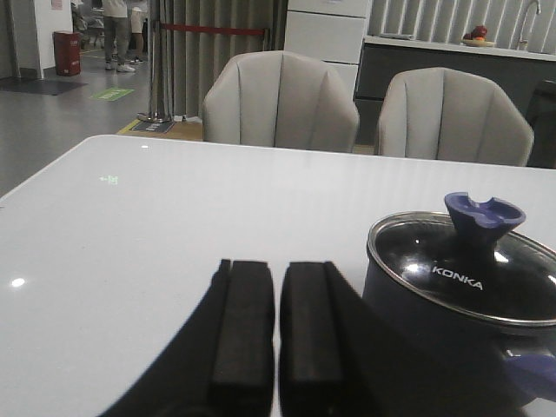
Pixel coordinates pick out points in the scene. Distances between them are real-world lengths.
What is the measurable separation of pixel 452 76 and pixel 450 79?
0.01 m

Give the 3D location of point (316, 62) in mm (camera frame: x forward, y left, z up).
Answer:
(1378, -122, 407)

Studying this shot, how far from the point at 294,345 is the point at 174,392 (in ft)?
0.09

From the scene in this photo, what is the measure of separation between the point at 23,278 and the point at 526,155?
4.351 feet

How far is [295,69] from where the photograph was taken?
137.6cm

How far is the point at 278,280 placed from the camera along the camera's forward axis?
45.9 centimetres

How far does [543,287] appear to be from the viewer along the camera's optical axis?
0.32 m

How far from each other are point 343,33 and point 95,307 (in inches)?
120.06

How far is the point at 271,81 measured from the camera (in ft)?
4.52

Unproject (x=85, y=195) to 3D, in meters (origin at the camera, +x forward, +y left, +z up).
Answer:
(0.611, 0.275, -0.009)

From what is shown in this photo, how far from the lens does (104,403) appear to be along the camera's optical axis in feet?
0.99

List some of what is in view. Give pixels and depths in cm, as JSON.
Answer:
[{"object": "pot", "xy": [417, 313], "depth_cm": 31.0}]

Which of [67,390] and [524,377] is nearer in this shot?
[524,377]

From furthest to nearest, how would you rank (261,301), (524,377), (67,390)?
(67,390), (524,377), (261,301)

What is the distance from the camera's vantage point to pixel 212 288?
0.329ft

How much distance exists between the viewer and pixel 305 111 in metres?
1.37

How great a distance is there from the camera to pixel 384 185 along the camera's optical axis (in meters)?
0.77

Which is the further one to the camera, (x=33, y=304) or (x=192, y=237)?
(x=192, y=237)
